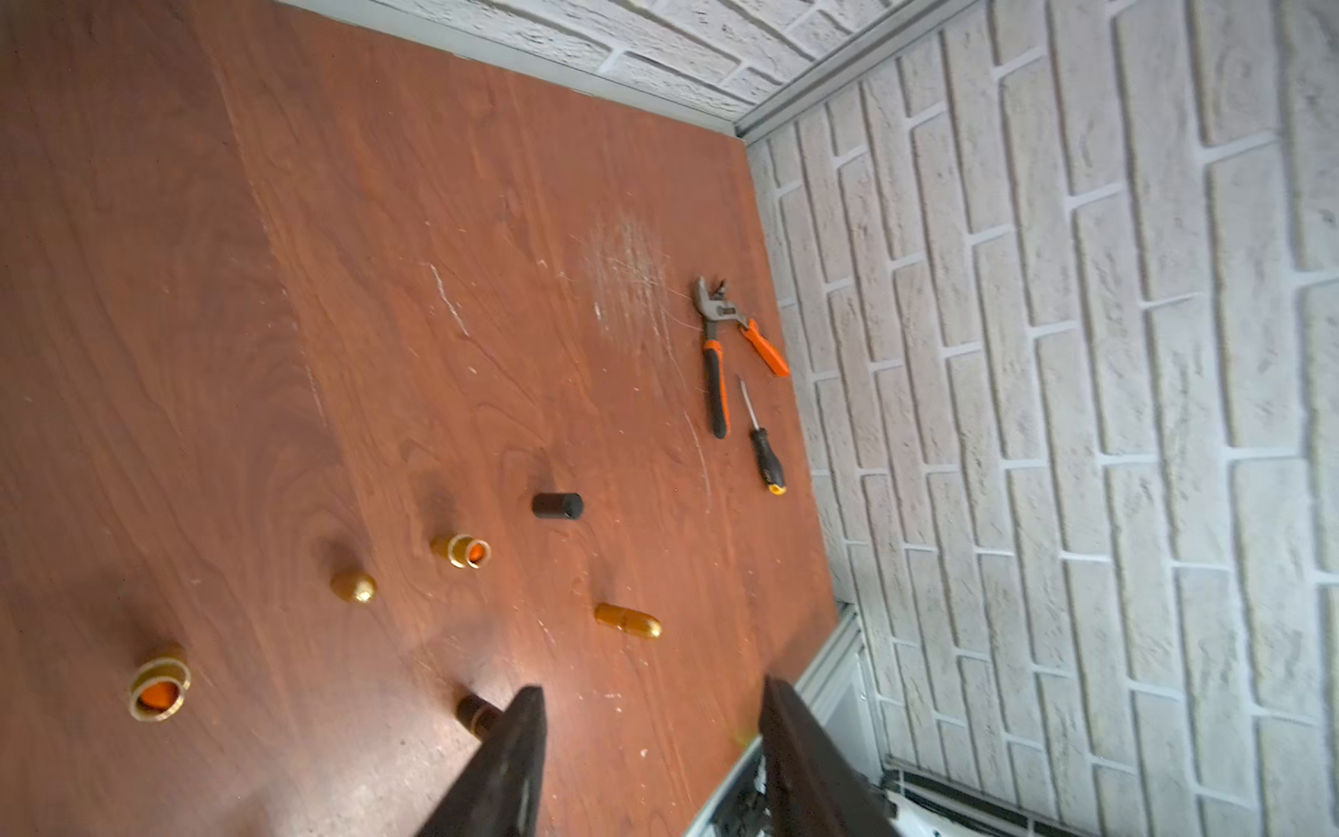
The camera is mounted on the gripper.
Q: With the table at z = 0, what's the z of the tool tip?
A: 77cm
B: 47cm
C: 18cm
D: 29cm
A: D: 29cm
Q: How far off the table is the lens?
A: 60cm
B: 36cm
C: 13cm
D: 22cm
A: B: 36cm
